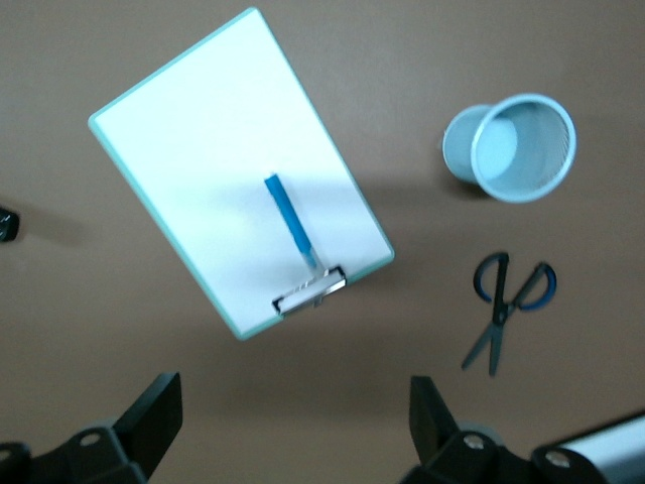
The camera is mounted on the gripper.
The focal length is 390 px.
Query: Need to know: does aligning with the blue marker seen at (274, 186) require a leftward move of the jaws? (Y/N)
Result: Y
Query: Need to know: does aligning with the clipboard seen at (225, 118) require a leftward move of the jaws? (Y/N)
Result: Y
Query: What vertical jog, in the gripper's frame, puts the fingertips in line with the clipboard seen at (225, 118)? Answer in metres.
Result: The gripper's vertical error to the clipboard seen at (225, 118), expressed in its own frame, is 0.164 m up.
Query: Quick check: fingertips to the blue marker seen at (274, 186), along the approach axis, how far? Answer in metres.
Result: It's 0.275 m.
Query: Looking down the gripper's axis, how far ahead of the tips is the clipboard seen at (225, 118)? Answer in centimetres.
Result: About 28.0 cm along the axis.
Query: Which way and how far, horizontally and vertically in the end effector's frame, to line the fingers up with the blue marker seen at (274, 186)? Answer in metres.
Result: It's 0.041 m left and 0.092 m up in the gripper's frame.
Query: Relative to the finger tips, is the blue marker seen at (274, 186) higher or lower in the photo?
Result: The blue marker seen at (274, 186) is higher in the photo.
